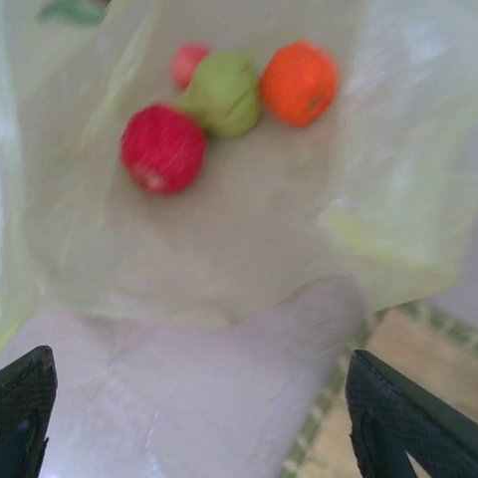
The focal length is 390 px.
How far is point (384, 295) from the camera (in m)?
0.243
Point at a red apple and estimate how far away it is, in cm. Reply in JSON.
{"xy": [163, 148], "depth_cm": 27.9}
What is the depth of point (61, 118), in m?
0.388
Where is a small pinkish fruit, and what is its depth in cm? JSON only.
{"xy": [188, 62], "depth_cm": 33.9}
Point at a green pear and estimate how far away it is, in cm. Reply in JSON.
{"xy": [225, 93], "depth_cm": 29.9}
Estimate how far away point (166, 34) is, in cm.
42.2
